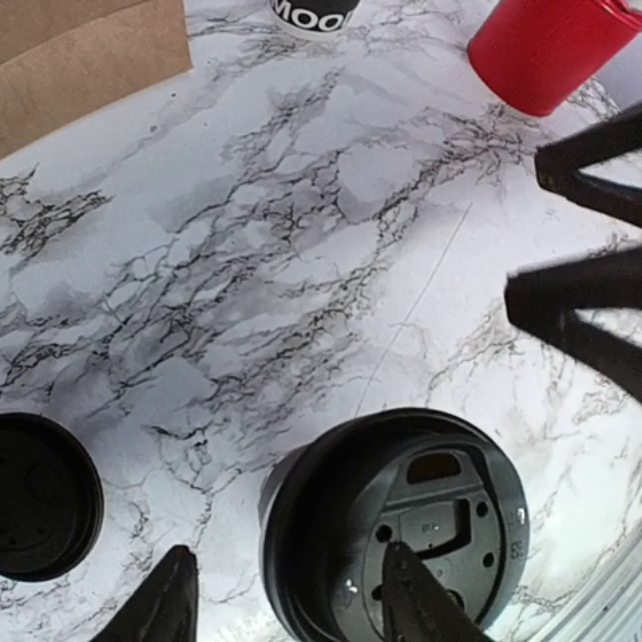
Query: Would moving the red cylinder at pixel 537,50 a bit to the right, as the camera sees it, bring it sideways closer to the lid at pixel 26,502?
Result: No
Query: Would a small pan to the left move the lid closer to the edge of the picture?
Result: No
Query: If you ran a tape measure from the lens to each object, which of the red cylinder at pixel 537,50 or the lid would give the smaller reading?
Result: The lid
Query: If grasping right here misses the red cylinder at pixel 537,50, was the gripper too far to the right or left in the camera view?
Result: Left
Query: Turn the image upside down: which of the red cylinder at pixel 537,50 or the lid would now appear higher?
Result: The lid
